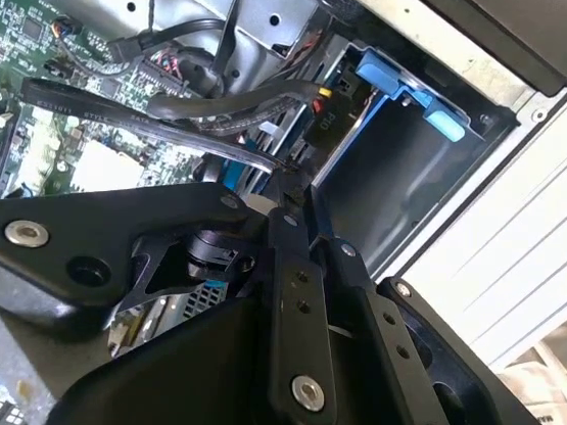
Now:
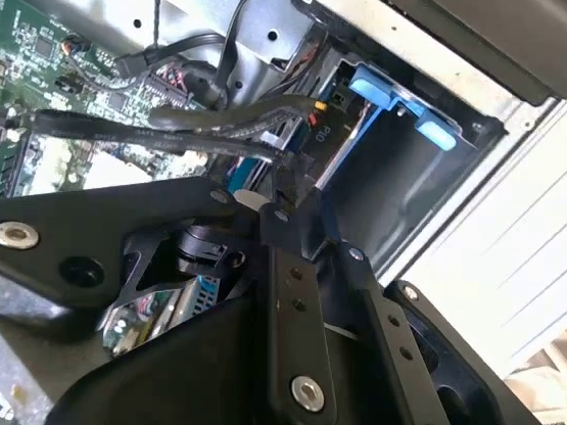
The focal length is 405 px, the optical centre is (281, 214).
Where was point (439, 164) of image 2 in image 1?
[444, 157]
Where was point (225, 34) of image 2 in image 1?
[225, 17]
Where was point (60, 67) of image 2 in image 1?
[49, 51]
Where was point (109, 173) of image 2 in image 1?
[100, 162]
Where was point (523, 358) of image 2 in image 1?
[514, 355]
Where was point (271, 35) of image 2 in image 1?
[273, 19]
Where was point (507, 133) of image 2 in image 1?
[518, 124]
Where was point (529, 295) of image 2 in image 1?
[523, 293]
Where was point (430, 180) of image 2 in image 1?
[434, 173]
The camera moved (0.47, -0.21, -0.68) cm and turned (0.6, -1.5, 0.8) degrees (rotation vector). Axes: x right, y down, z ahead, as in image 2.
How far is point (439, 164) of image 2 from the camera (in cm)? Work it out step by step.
Same point in image 1: (444, 157)
Lens distortion: small
With the camera's turn undone = (444, 157) rotated by (-0.6, 1.5, -0.8) degrees = (455, 158)
Parallax in x = 455 - 439 = 16 px
Pixels from centre = 455 - 281 = 174 px
Depth = (focal length × move right - pixels from centre × move ahead) / parallax = (405 × 0.47 - 174 × (-0.68)) / 16 = (190.35 - (-118.32)) / 16 = 308.67 / 16 = 19.3 cm
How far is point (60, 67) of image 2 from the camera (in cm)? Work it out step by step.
Same point in image 1: (49, 51)
Lens distortion: small
With the camera's turn undone = (49, 51) rotated by (-0.6, 1.5, -0.8) degrees = (62, 61)
Parallax in y = 61 - 67 = -6 px, too small to triangulate
Depth by eye ≈ 28.9 cm
